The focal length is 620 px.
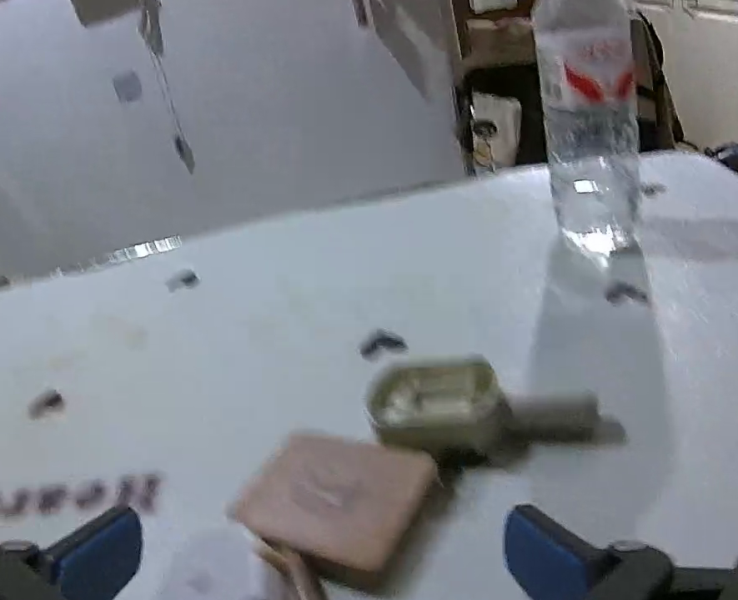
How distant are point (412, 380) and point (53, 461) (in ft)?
0.720

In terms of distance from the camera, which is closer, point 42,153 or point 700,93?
point 42,153

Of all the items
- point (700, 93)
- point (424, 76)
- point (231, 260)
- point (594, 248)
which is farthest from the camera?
point (700, 93)

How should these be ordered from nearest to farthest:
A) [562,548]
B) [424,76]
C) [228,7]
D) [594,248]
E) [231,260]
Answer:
[562,548]
[594,248]
[231,260]
[228,7]
[424,76]

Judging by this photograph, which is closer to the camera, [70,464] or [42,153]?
[70,464]

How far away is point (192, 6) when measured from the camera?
1.138 meters

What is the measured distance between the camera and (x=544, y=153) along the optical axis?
1.206m

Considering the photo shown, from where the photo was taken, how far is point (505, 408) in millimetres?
278

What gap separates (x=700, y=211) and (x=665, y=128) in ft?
2.740

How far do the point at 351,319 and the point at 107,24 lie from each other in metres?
1.077

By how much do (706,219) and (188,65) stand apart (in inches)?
42.22

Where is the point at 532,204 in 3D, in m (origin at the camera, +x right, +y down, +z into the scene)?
(0.143, -0.085, 0.527)

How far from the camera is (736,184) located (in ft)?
1.648

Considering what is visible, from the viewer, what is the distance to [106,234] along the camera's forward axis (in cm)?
133.1

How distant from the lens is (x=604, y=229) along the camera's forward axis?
0.430 meters

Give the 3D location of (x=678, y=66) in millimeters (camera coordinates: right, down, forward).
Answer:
(1191, -916, 2057)

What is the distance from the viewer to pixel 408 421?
279 mm

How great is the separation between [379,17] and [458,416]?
3.629 feet

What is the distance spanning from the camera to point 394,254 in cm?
48.7

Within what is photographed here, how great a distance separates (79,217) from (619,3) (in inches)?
49.52

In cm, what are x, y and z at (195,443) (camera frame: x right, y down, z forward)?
(-9.5, 7.8, 32.5)

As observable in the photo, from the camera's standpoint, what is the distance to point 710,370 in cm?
29.7

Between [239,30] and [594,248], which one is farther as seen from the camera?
[239,30]
